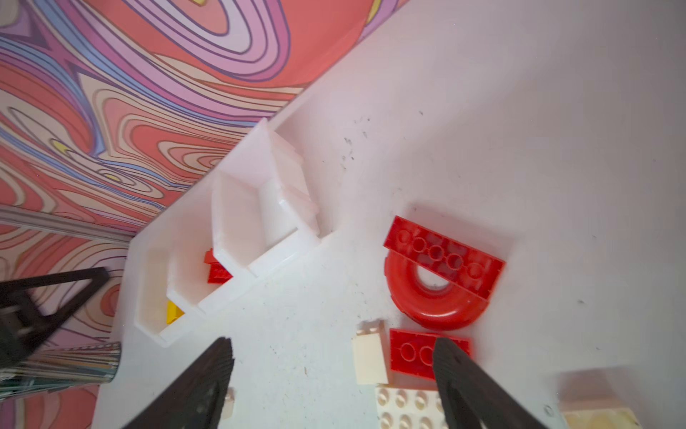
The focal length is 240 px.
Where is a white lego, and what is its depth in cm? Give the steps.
Location: (368, 349)
Edge pixels: (353, 357), (383, 353)
Apparent span = √((383 - 353)² + (357 - 353)²) = 30 px
Real span ≈ 3.0 cm
Distance from the camera = focal length · real span / apparent span = 240 · 3.0 / 30 = 24.0 cm
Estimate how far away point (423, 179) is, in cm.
26.0
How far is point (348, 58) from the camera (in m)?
0.392
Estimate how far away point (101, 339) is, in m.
0.684
